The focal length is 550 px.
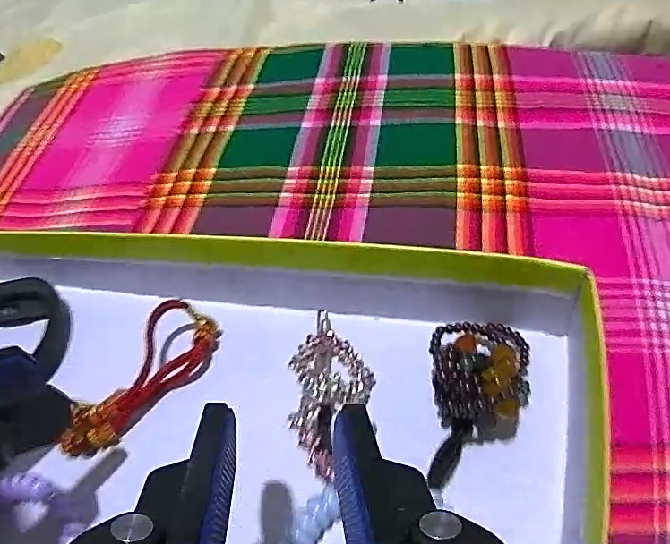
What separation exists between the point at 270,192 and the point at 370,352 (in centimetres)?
9.6

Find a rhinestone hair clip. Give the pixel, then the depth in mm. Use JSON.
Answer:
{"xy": [330, 382], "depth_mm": 174}

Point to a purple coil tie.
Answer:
(21,489)

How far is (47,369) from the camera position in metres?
0.187

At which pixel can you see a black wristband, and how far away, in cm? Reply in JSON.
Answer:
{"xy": [7, 310], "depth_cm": 20.5}

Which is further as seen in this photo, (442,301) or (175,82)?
(175,82)

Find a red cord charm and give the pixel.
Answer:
[150,378]

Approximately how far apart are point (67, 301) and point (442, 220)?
0.521 feet

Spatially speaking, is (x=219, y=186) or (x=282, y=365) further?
(x=219, y=186)

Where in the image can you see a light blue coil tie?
(316, 534)

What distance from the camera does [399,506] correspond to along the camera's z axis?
0.086 metres

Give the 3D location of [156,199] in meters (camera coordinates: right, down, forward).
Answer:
(-0.084, -0.035, 0.251)

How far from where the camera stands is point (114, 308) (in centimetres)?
20.8

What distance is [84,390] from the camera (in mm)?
185

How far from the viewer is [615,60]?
0.271 metres

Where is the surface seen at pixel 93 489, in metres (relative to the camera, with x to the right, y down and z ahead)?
(-0.079, 0.073, 0.160)

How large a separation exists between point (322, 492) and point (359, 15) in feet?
1.522

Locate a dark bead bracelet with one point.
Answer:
[482,373]

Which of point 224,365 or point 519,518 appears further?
point 224,365

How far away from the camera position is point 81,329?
0.204 meters

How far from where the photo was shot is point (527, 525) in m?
0.139

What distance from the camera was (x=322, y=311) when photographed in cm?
19.2

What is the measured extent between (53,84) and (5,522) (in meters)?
0.323
